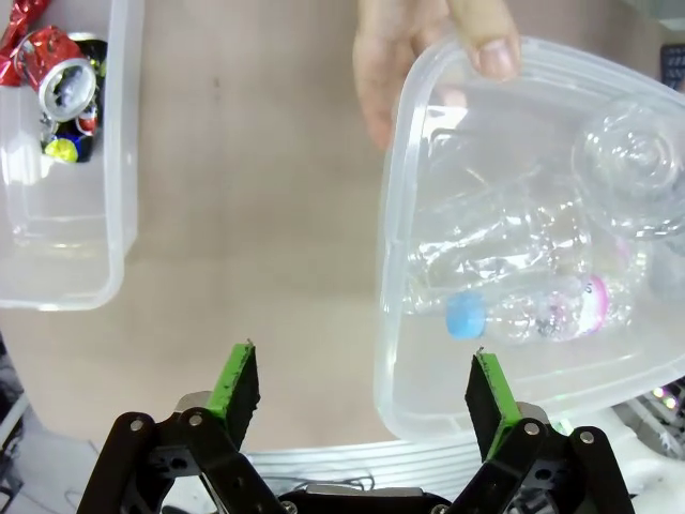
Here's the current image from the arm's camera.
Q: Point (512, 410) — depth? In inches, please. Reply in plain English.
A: The distance between the camera and point (512, 410) comes out to 4.0 in.
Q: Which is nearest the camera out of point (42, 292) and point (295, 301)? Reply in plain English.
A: Looking at point (42, 292) and point (295, 301), what sits nearer the lens is point (42, 292).
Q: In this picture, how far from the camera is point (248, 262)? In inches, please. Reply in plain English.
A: Point (248, 262) has a depth from the camera of 14.3 in.
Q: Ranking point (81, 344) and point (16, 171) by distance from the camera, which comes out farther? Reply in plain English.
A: Given point (81, 344) and point (16, 171), the farther one from the lens is point (81, 344).
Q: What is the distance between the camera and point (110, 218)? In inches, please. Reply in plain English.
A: The depth of point (110, 218) is 9.3 in.
